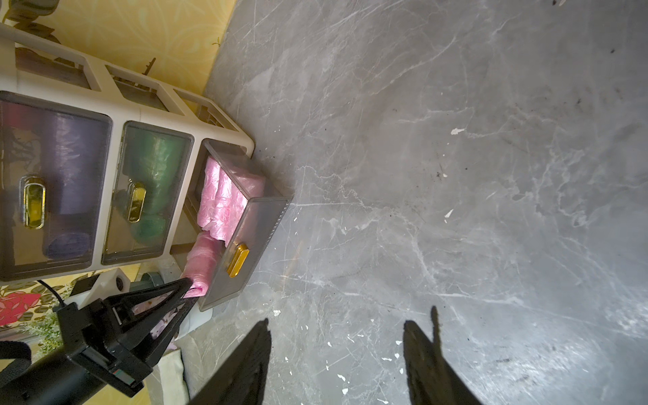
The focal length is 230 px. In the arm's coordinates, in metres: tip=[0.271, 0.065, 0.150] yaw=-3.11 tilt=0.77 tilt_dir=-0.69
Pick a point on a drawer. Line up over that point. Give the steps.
Drawer: pixel (235, 204)
Where the gripper would land: (424, 264)
Offset right in the image ≈ -0.225 m
Offset up in the image ≈ 0.051 m
Image right, in the arm's axes = (cos(yaw), sin(yaw)) = (cos(-3.11), sin(-3.11)) = (-1.000, -0.032)
Image up, in the arm's axes = (-sin(yaw), cos(yaw)) = (0.032, -1.000)
Move = offset right · image right + offset up · image up = -0.225 · (-1.000, -0.032) + 0.051 · (0.032, -1.000) = (0.227, -0.044) m
Target = tip + move = (0.271, 0.065) + (0.227, -0.044) = (0.498, 0.021) m
Length of the move = √(0.227² + (-0.044)²) = 0.231 m
Lined up to begin with (within 0.02 m)? 0.231 ≥ 0.02, so no
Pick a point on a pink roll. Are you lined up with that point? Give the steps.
Pink roll: pixel (206, 253)
Where the gripper would land: (424, 264)
Offset right in the image ≈ -0.260 m
Offset up in the image ≈ -0.011 m (as if seen from straight overhead; perspective puts the point's pixel above the landing spot)
Image right, in the arm's axes = (cos(yaw), sin(yaw)) = (cos(-3.11), sin(-3.11)) = (-1.000, -0.032)
Image up, in the arm's axes = (-sin(yaw), cos(yaw)) = (0.032, -1.000)
Move = offset right · image right + offset up · image up = -0.260 · (-1.000, -0.032) + (-0.011) · (0.032, -1.000) = (0.260, 0.019) m
Target = tip + move = (0.271, 0.065) + (0.260, 0.019) = (0.531, 0.084) m
Length of the move = √(0.260² + 0.019²) = 0.261 m
Lined up (within 0.02 m)? 0.261 ≥ 0.02, so no
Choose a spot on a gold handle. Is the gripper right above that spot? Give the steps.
Gold handle: pixel (241, 252)
Where the gripper would land: (424, 264)
Offset right in the image ≈ -0.206 m
Offset up in the image ≈ -0.005 m (as if seen from straight overhead; perspective puts the point's pixel above the landing spot)
Image right, in the arm's axes = (cos(yaw), sin(yaw)) = (cos(-3.11), sin(-3.11)) = (-1.000, -0.032)
Image up, in the arm's axes = (-sin(yaw), cos(yaw)) = (0.032, -1.000)
Move = offset right · image right + offset up · image up = -0.206 · (-1.000, -0.032) + (-0.005) · (0.032, -1.000) = (0.206, 0.012) m
Target = tip + move = (0.271, 0.065) + (0.206, 0.012) = (0.477, 0.077) m
Length of the move = √(0.206² + 0.012²) = 0.206 m
Lined up (within 0.02 m)? 0.206 ≥ 0.02, so no
